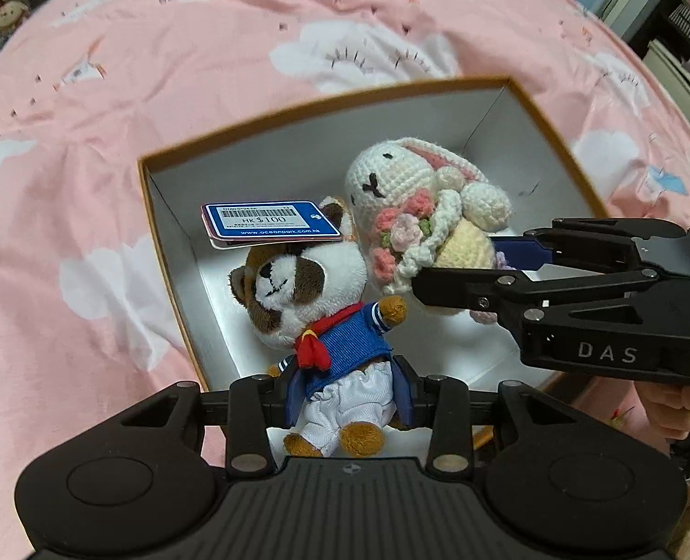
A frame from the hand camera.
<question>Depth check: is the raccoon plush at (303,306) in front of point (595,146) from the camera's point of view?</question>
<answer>Yes.</answer>
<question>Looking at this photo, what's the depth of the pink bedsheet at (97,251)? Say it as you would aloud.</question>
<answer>Twenty-three centimetres.</answer>
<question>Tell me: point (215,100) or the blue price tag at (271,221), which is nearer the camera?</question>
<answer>The blue price tag at (271,221).</answer>
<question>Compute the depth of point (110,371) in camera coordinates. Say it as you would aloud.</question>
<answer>Eighteen centimetres.</answer>
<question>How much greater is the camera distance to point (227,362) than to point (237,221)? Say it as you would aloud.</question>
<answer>Eight centimetres.</answer>
